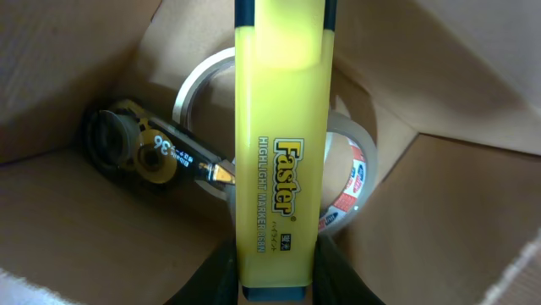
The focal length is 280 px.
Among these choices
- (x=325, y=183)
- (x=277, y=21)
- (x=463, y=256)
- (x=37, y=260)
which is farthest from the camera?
(x=325, y=183)

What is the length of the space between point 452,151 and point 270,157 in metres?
0.130

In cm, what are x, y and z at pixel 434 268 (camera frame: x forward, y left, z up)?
(12.4, -7.3, -5.3)

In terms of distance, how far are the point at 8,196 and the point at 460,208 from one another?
0.629 feet

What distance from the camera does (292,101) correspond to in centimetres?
7.1

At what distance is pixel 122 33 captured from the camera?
0.138 metres

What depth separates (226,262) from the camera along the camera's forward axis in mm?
73

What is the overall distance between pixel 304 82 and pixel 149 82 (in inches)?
5.13

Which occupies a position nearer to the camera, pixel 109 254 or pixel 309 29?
pixel 309 29

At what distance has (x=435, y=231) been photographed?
13.4 cm

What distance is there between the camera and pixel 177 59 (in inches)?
6.51

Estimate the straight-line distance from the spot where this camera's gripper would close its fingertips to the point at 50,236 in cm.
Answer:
8.1

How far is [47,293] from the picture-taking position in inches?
3.30

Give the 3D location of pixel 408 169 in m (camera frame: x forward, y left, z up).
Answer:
(0.177, -0.088, -0.011)

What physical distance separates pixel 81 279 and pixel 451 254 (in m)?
0.148

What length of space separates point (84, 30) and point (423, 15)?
128 millimetres

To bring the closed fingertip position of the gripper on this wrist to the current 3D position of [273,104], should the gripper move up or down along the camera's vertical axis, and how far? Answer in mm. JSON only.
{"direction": "up", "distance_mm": 46}

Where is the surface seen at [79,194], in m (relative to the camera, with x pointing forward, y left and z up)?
(0.129, 0.092, -0.020)

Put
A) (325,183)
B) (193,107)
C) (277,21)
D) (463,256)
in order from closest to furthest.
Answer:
1. (277,21)
2. (463,256)
3. (193,107)
4. (325,183)

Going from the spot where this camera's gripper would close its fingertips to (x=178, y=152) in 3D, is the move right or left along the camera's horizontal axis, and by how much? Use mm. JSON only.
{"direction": "left", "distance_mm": 45}

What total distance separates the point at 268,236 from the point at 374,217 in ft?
0.405

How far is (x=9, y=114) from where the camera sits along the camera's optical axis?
0.332 feet

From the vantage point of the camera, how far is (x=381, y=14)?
0.095 m

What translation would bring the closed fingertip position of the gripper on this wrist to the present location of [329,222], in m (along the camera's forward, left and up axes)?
(0.092, -0.039, -0.014)

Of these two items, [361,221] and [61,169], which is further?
[361,221]

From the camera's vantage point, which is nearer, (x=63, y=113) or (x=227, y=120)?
(x=63, y=113)

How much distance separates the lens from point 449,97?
0.389ft
